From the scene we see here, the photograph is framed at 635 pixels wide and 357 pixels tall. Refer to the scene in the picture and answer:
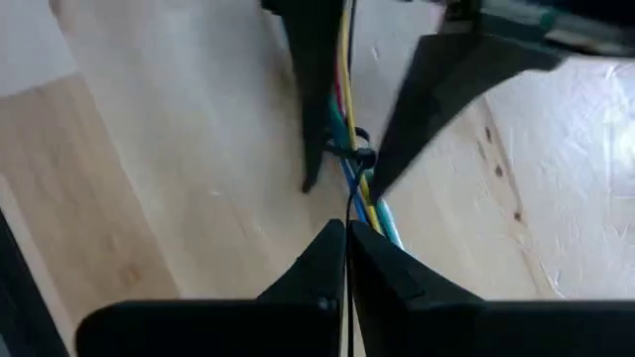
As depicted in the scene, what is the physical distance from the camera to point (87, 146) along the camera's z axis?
144mm

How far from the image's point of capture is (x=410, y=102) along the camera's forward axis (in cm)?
11.4

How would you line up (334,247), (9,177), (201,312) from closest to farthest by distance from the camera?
(201,312)
(334,247)
(9,177)

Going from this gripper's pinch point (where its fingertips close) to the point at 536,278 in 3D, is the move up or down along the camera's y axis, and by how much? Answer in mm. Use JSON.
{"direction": "down", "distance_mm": 35}

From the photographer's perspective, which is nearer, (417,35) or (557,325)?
(557,325)

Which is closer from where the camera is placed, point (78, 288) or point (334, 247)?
point (334, 247)

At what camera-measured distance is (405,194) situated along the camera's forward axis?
16.5 cm

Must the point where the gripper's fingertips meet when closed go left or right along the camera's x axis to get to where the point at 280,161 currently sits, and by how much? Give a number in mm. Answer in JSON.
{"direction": "left", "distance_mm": 29}

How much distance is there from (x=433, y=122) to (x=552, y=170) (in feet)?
0.361

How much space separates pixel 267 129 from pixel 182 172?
0.045m

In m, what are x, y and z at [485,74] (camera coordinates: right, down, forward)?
(0.053, -0.033, 0.101)

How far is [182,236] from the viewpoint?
0.488 ft

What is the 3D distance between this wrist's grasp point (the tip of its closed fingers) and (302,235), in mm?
52

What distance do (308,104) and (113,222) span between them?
10.5cm

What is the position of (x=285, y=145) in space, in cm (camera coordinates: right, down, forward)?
(-1.6, -1.7, 15.7)

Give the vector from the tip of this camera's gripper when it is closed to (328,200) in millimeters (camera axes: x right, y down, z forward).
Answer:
(-5, -8, 50)

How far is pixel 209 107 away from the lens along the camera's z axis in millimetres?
153

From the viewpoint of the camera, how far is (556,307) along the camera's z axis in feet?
0.114

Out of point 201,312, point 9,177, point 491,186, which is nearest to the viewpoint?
point 201,312

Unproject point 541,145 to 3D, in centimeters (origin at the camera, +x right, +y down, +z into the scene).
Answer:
(12.4, -1.9, 17.7)

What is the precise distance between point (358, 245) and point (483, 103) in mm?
132

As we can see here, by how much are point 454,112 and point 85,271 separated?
0.168 m

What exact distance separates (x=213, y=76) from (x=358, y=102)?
2.84 inches

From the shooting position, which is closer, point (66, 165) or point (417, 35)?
point (66, 165)

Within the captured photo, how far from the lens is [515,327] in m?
0.035

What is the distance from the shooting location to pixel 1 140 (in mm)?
140

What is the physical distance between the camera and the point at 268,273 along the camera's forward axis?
15.4cm
